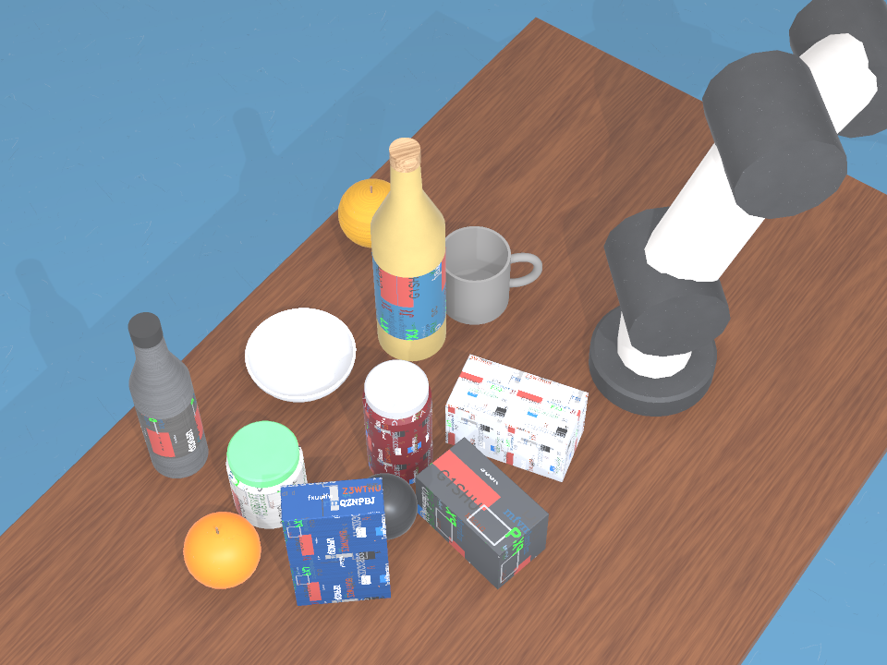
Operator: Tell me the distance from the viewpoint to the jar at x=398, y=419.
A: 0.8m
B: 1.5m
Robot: B: 1.5m
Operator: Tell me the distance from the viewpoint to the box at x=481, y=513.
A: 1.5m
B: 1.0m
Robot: A: 1.5m
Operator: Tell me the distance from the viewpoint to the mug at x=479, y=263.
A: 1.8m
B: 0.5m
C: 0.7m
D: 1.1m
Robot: A: 1.8m
